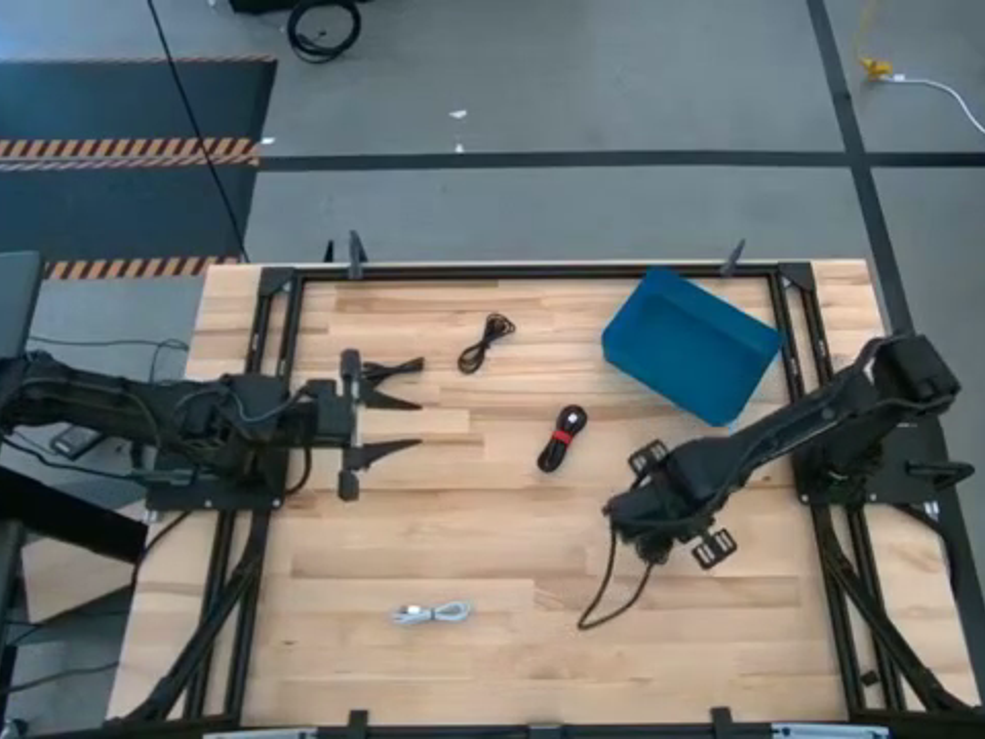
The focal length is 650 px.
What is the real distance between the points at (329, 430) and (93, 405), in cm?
28.1
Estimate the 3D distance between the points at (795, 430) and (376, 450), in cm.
47.1
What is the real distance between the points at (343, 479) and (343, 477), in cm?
0.2
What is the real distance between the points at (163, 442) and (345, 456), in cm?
27.9
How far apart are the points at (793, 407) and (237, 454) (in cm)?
72.3
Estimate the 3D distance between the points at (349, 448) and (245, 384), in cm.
14.2
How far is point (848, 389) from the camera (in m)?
0.65
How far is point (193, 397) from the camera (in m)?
0.75
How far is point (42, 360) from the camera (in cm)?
74.2
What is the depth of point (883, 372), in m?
0.69
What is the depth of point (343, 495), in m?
0.75
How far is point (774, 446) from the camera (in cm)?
68.4
